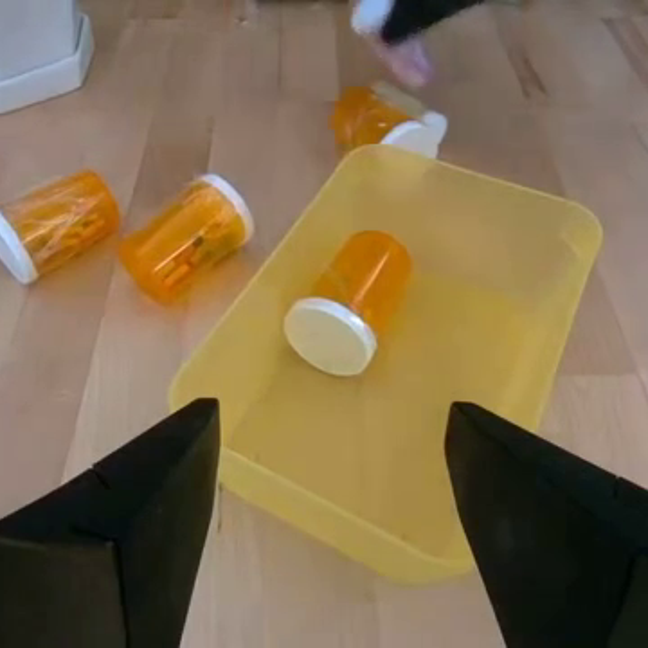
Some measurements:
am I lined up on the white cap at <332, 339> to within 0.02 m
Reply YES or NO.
NO

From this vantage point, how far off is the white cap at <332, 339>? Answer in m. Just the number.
0.279

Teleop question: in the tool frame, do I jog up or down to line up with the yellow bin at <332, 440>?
down

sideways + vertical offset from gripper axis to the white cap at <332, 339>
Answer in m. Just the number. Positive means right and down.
(0.013, 0.044)

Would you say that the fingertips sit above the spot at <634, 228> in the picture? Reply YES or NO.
NO

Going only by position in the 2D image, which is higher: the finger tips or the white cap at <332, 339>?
the white cap at <332, 339>

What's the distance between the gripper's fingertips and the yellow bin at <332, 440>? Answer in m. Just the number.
0.172

